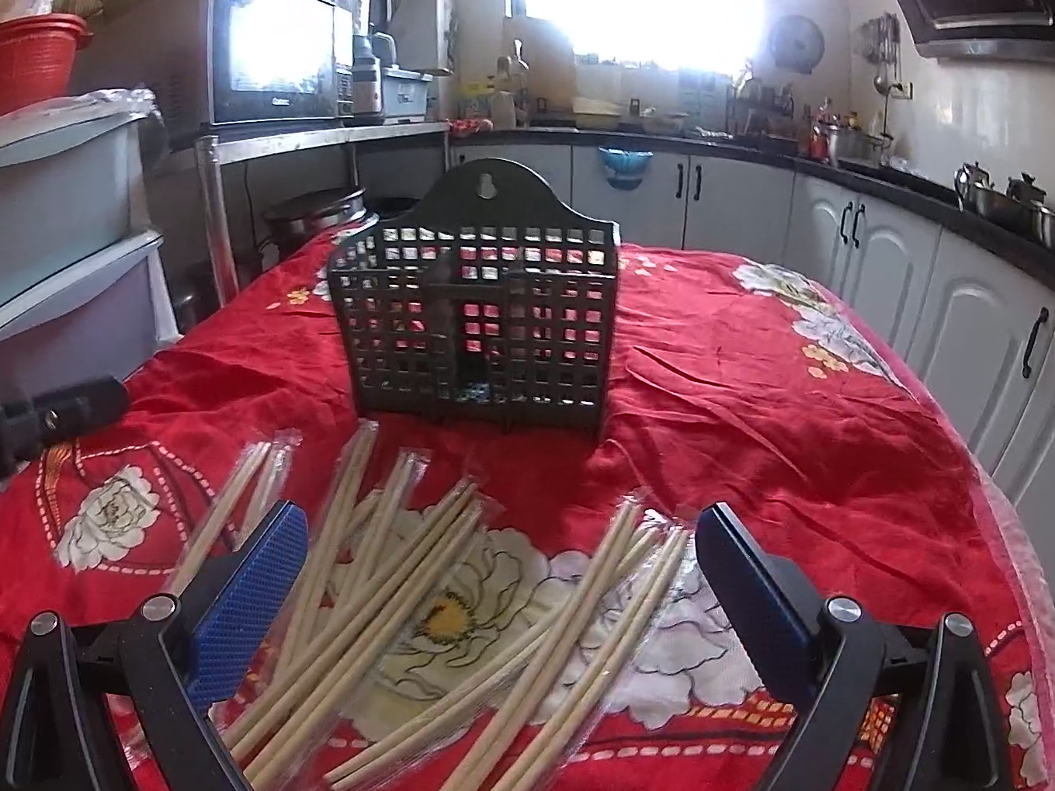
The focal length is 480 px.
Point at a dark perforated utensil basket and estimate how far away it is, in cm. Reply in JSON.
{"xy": [474, 301], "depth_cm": 27.3}
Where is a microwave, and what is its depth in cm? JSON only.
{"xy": [233, 53], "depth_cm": 49.2}
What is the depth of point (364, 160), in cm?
159.6
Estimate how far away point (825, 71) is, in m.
1.493
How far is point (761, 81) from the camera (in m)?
1.613
